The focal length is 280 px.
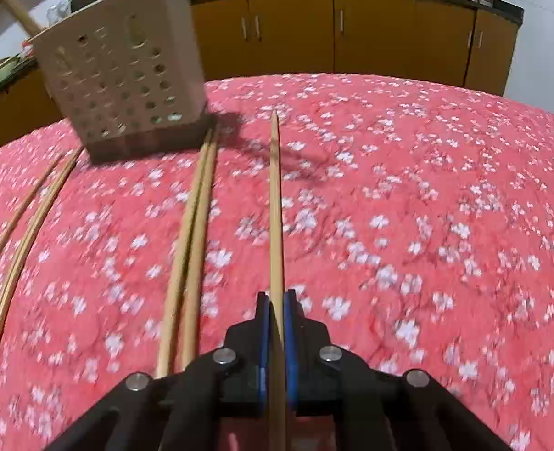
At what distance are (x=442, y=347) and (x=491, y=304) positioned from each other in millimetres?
42

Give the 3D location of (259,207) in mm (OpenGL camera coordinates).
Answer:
(-11, 11, -173)

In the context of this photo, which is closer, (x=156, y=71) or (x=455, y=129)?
(x=156, y=71)

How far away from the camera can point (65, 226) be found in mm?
177

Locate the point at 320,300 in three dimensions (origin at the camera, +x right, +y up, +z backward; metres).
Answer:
(0.021, -0.036, -0.130)

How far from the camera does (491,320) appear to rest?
0.361 feet

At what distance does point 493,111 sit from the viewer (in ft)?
0.88

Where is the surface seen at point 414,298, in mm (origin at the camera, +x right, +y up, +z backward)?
(68, -36, -126)

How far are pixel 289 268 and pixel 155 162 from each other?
14.9 centimetres

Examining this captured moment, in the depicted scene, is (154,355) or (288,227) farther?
(288,227)

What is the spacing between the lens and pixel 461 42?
102.8cm

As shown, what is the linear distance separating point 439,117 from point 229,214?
9.43 inches

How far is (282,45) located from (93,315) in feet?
4.34

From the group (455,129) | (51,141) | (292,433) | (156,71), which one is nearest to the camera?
(292,433)

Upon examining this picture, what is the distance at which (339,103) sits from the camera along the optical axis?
262mm

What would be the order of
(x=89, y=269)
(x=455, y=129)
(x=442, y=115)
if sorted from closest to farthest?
(x=89, y=269) → (x=455, y=129) → (x=442, y=115)

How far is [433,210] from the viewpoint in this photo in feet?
0.53

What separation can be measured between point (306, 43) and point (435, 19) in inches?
27.35

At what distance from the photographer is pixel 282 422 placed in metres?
0.09

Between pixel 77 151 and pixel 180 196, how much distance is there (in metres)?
0.18

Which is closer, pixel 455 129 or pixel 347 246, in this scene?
pixel 347 246

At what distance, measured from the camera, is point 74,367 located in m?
0.11

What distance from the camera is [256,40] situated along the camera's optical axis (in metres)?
1.08
